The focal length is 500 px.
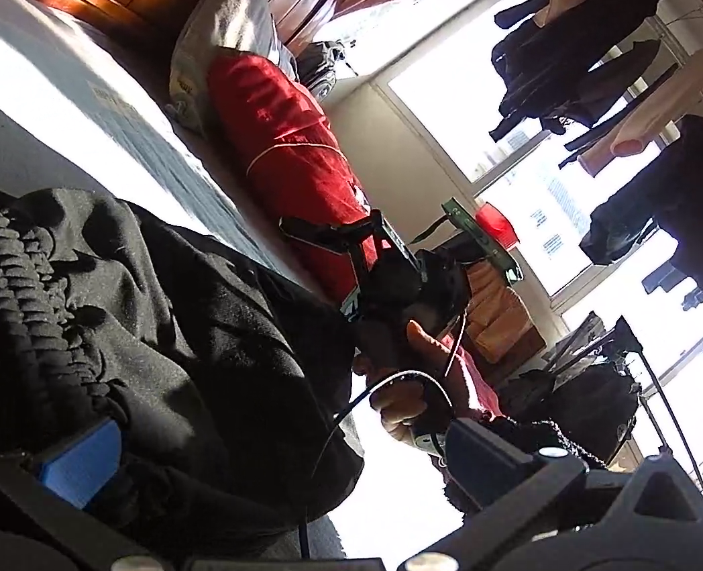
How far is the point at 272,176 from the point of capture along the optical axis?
86.3cm

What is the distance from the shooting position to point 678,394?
99.82 inches

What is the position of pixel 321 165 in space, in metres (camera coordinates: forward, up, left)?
(0.923, 0.226, 0.053)

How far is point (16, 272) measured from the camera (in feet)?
0.435

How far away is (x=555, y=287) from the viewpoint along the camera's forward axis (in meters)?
2.608

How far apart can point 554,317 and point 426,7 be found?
1742mm

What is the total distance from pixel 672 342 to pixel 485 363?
1452 millimetres

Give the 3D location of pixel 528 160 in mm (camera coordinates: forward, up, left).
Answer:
(2543, 672, -970)

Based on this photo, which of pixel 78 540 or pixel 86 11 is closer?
pixel 78 540

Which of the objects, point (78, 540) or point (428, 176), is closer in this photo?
point (78, 540)

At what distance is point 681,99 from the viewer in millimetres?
1456

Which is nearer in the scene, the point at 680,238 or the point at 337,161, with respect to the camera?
the point at 337,161

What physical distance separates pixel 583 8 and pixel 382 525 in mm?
1845

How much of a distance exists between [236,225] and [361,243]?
12.11 inches

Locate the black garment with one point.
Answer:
[129,321]

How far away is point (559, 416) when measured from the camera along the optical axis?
1.918 metres

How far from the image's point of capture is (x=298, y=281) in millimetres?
750

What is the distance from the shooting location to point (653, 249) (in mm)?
2455
